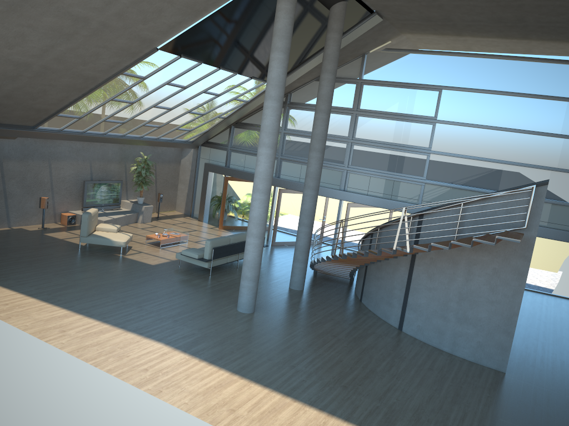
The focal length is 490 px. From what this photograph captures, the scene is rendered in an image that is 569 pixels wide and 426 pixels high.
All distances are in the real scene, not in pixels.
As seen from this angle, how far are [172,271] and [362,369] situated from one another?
5854mm

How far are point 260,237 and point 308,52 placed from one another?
20.3 feet

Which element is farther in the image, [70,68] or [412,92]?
[412,92]

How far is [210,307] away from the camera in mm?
10354

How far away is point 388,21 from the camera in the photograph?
13.2m

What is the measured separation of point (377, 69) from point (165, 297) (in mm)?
9327

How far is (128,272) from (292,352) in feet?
16.7

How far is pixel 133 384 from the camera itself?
275 inches

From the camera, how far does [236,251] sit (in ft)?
43.5

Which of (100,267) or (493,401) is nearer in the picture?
(493,401)

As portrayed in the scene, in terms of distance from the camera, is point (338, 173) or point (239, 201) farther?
point (239, 201)

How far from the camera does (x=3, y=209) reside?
14.1m

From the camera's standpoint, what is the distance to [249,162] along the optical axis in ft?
58.4

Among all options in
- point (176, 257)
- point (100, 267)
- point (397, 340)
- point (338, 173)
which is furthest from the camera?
point (338, 173)

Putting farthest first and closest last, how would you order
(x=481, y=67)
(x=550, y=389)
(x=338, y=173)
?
(x=338, y=173)
(x=481, y=67)
(x=550, y=389)

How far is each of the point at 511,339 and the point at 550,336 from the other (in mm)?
3240

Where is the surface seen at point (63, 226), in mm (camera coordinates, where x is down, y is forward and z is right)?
(424, 15345, -6895)

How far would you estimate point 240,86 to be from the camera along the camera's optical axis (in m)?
14.6

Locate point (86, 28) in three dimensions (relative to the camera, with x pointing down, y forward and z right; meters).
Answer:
(-3.51, 9.34, -3.75)

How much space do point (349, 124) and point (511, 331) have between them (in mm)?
8465

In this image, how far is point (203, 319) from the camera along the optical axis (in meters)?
9.66

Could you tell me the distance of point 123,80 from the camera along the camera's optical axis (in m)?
11.9

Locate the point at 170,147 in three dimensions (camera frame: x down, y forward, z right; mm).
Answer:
(-2588, 19535, -4527)
